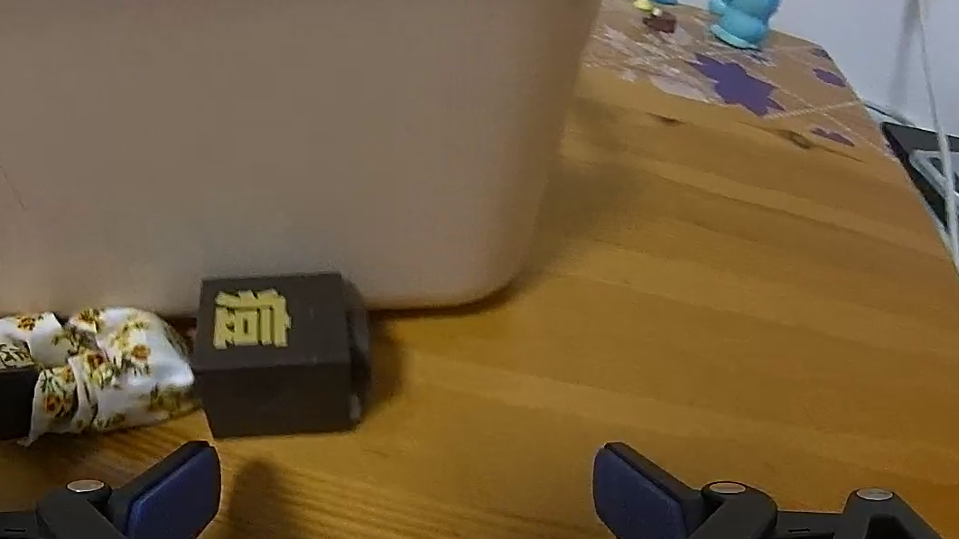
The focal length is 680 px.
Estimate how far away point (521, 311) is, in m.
0.224
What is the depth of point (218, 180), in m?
0.160
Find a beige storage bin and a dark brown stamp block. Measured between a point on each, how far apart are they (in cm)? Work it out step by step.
Beige storage bin: at (168, 132), depth ≈ 14.7 cm
Dark brown stamp block: at (276, 357), depth ≈ 16.3 cm
Gap across the image ≈ 5.8 cm
Depth gap = 16.3 - 14.7 = 1.6 cm
Straight-line distance = sqrt(gap across the image^2 + depth gap^2) = sqrt(5.8^2 + 1.6^2) = 6.0 cm
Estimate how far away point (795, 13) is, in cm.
47.3
